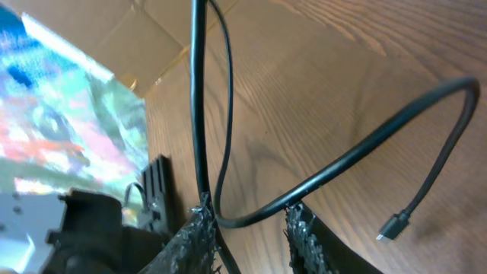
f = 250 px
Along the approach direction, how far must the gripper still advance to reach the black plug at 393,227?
The along-axis distance from the fingertips to the black plug at 393,227 works out to 0.094 m.
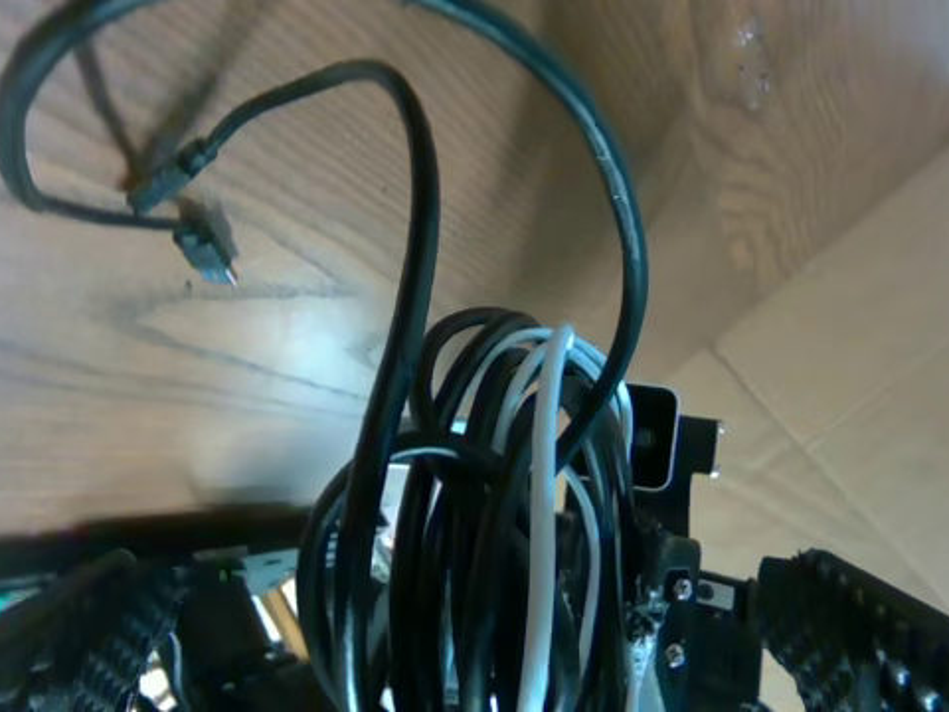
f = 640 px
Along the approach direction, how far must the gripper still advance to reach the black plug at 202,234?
The along-axis distance from the fingertips to the black plug at 202,234 works out to 0.155 m.
